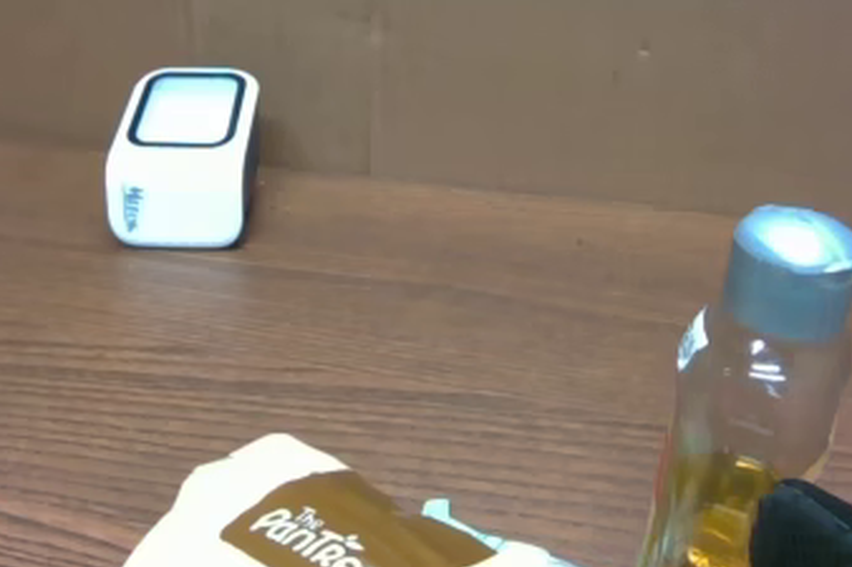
Operator: In a left-right flipped copy of this picture, which side would the bottle seen at <744, 429> be on relative to the scanner, right or left?
Robot: left
Operator: If a cover slid in from the right edge of the image, would the scanner be hidden before or after the bottle seen at <744, 429>?
Robot: after
Operator: Which of the bottle seen at <744, 429> or the scanner survives longer if the picture is cropped upward from its bottom?
Robot: the scanner
